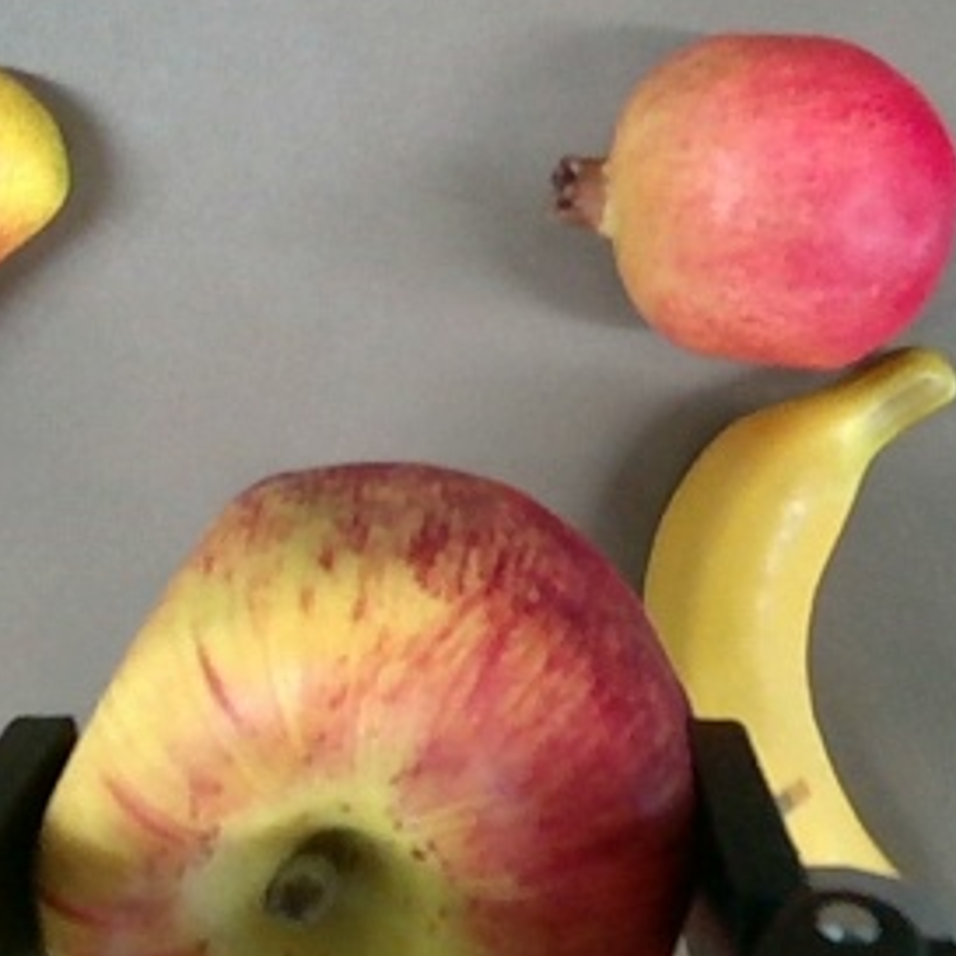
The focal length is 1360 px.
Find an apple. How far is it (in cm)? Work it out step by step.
Location: (365, 849)
Endpoints: (54, 796), (691, 796)
Apparent span = 691 - 54 = 637 px
Actual span ≈ 6.3 cm
Depth = focal length * actual span / apparent span = 1360 * 6.3 / 637 = 13.5 cm
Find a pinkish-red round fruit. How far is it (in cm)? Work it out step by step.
Location: (772, 201)
Endpoints: (651, 73), (906, 328)
Apparent span = sqrt((906 - 651)^2 + (328 - 73)^2) = 361 px
Actual span ≈ 7.6 cm
Depth = focal length * actual span / apparent span = 1360 * 7.6 / 361 = 28.6 cm
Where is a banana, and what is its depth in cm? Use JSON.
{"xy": [765, 502], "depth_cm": 31.5}
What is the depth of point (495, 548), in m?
0.139
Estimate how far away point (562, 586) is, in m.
0.140
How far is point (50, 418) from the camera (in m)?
0.347
